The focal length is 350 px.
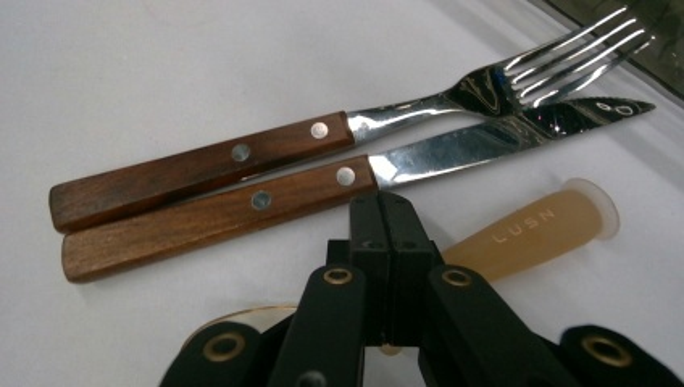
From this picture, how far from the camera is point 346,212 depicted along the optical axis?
117 millimetres

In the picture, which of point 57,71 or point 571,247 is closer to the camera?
point 571,247

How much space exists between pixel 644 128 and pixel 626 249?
47mm

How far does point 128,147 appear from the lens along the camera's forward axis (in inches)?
4.87

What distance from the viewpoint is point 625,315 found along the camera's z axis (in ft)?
0.349

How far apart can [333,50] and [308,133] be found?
1.64 inches

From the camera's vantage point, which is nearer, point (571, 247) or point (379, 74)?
point (571, 247)

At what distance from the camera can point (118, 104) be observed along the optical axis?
0.129 metres

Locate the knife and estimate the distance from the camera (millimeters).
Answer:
(339,189), 110 millimeters

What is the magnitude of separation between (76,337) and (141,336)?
0.063 feet

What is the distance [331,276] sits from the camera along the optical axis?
7.0 centimetres

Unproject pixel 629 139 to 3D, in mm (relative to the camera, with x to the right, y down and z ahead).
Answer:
(103, -19, 124)

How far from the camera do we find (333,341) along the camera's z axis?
5.2 cm

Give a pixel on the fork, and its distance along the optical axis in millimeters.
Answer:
(323, 141), 115 millimeters

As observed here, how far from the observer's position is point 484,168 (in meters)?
0.121

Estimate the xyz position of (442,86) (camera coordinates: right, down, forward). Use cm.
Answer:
(3.8, -4.0, 13.1)

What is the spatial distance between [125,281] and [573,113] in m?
0.162

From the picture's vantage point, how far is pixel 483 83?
12.8 cm
